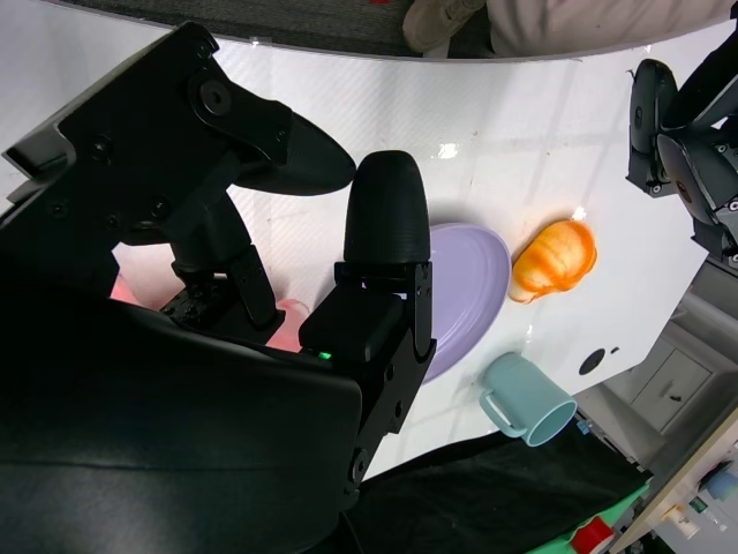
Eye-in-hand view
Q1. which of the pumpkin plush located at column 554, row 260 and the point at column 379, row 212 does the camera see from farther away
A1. The pumpkin plush located at column 554, row 260.

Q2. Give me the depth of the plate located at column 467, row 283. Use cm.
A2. 45.7 cm.

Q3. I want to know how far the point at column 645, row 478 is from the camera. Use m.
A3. 1.029 m.

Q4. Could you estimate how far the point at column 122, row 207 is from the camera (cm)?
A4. 6.9 cm.

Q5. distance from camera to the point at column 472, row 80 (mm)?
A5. 330 mm.

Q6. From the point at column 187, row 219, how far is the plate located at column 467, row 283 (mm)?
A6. 399 mm.

